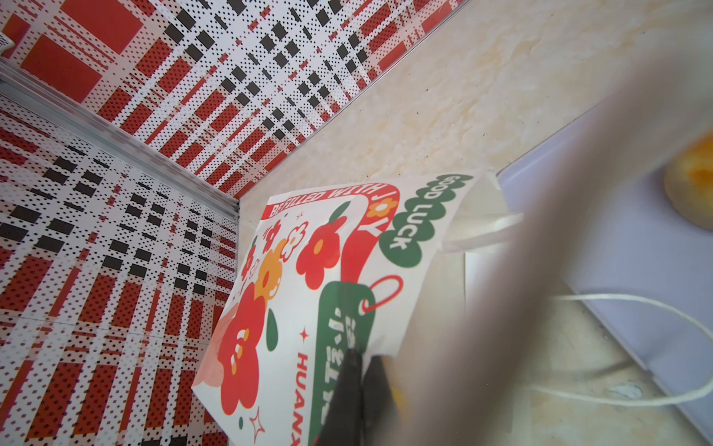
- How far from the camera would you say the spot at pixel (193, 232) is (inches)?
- 21.5 inches
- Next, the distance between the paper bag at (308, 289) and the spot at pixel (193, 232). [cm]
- 54.1 centimeters
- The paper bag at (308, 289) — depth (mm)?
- 125 millimeters
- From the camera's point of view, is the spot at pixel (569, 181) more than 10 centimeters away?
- Yep
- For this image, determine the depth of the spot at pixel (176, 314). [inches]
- 16.9 inches
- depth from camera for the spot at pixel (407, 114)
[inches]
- 17.0 inches
